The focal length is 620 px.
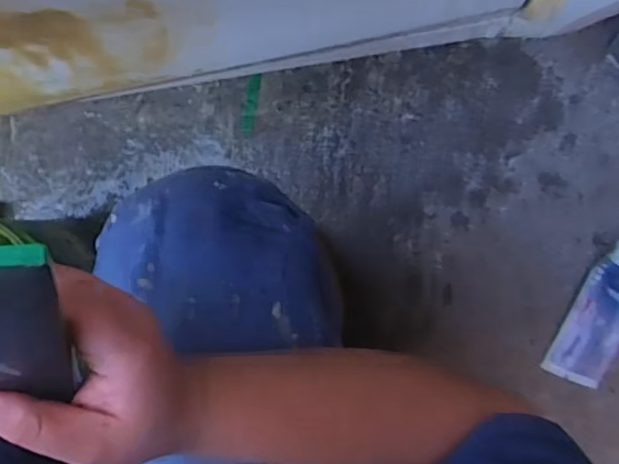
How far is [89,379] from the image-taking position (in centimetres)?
28.6

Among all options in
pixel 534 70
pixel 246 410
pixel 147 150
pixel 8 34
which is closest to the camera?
pixel 246 410

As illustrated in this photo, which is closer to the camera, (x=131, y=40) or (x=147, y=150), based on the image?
(x=131, y=40)

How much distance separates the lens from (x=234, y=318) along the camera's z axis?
41.7cm

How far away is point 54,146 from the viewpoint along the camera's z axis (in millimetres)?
908

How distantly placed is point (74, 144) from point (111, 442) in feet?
2.269

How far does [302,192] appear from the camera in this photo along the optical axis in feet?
2.840

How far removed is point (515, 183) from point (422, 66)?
19.2 cm

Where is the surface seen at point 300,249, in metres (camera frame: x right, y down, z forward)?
(-0.007, 0.013, 0.466)

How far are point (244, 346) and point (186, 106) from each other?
0.530 metres

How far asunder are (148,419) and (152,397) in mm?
13

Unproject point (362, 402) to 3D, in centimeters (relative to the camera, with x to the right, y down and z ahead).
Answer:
(3.4, 11.3, 40.7)

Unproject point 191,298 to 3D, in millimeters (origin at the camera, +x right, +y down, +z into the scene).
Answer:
(-79, 45, 411)

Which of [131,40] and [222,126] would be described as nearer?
[131,40]

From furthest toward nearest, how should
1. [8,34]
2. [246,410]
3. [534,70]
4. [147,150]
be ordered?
1. [147,150]
2. [534,70]
3. [8,34]
4. [246,410]

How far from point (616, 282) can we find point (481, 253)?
0.568 feet

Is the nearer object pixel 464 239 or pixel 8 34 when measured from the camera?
pixel 8 34

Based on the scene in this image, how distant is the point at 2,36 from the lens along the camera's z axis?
1.398 feet

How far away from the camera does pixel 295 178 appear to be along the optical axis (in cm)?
86.2

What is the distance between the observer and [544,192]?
826 millimetres

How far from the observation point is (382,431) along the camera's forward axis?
406mm

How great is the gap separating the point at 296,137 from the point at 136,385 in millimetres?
595

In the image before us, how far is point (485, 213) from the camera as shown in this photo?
84.6 centimetres
